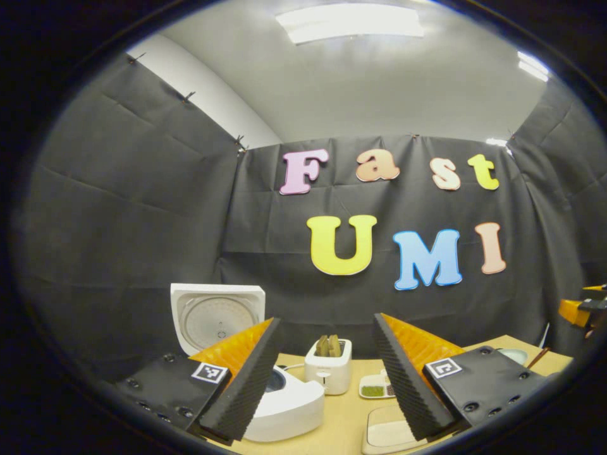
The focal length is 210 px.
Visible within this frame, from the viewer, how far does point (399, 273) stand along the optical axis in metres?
0.850

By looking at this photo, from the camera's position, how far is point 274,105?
244.3 centimetres

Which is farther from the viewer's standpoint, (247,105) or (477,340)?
(247,105)

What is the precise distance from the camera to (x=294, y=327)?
0.906m

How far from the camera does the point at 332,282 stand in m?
0.929

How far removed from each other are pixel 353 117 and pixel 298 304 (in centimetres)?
282.8

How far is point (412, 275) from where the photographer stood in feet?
2.721

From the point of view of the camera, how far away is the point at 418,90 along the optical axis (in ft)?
5.240

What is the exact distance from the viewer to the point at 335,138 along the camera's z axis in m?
1.278

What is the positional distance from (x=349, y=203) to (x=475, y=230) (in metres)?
0.720

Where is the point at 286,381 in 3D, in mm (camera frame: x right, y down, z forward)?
(-58, 437, 366)

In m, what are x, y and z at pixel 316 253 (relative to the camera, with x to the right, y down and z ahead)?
(0.063, 0.149, 0.996)

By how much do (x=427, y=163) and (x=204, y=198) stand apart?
1.345 metres

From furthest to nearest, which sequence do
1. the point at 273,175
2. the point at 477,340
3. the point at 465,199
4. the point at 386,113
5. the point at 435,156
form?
1. the point at 386,113
2. the point at 273,175
3. the point at 435,156
4. the point at 465,199
5. the point at 477,340

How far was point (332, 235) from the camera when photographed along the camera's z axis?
1010 millimetres

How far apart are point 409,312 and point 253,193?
46.91 inches

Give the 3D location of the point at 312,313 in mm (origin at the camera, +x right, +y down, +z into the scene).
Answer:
(33, 477, 910)

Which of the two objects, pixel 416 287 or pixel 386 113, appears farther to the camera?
pixel 386 113

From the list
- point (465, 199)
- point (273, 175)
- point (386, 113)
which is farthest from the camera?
point (386, 113)

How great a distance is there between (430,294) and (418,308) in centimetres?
9.7

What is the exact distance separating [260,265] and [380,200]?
2.491 feet

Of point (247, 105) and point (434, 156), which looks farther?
point (247, 105)

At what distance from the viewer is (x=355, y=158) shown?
116.4 cm
